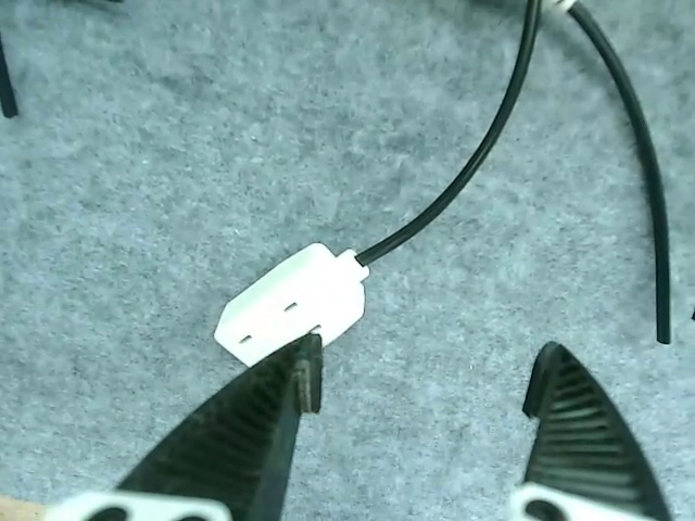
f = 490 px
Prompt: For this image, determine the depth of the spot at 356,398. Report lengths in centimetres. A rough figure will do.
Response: 21 cm.

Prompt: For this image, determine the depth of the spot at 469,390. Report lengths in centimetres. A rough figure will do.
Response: 20 cm.

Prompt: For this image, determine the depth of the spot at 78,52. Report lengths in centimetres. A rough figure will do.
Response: 15 cm.

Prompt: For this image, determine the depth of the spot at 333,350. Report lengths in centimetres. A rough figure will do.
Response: 20 cm.

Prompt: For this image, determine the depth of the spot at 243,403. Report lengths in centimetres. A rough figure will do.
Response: 10 cm.

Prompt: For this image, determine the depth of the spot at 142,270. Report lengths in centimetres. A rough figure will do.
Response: 18 cm.

